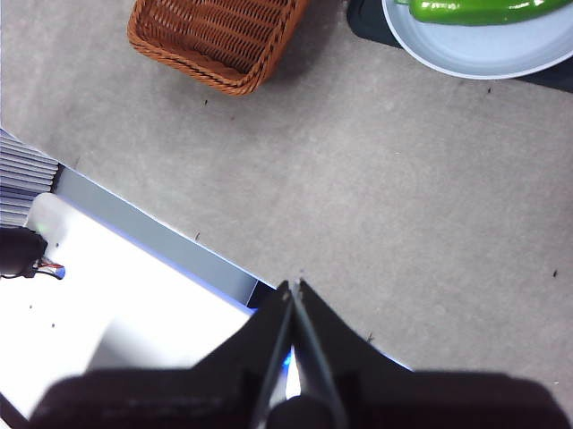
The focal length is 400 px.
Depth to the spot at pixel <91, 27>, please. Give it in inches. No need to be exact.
About 22in
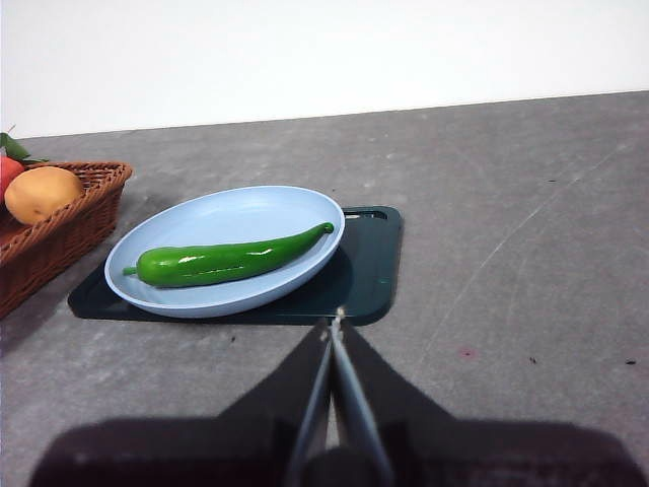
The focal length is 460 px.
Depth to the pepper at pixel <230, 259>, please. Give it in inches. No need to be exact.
About 14in
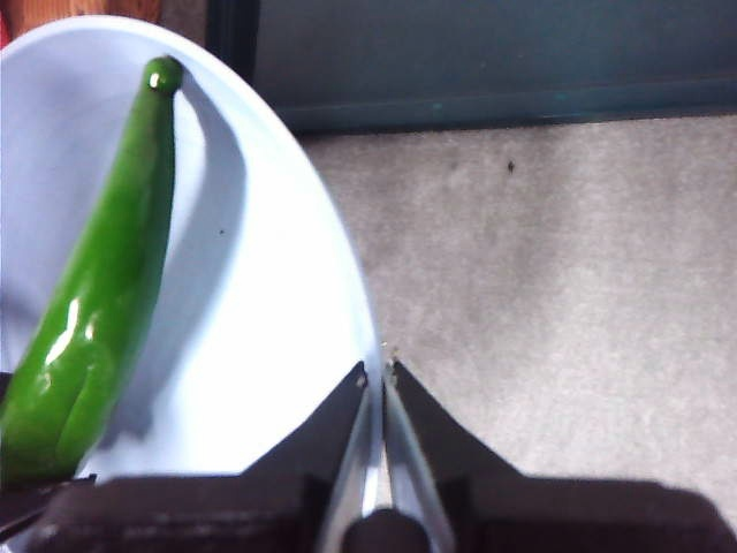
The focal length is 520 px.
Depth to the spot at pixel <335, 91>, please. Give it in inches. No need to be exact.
About 10in
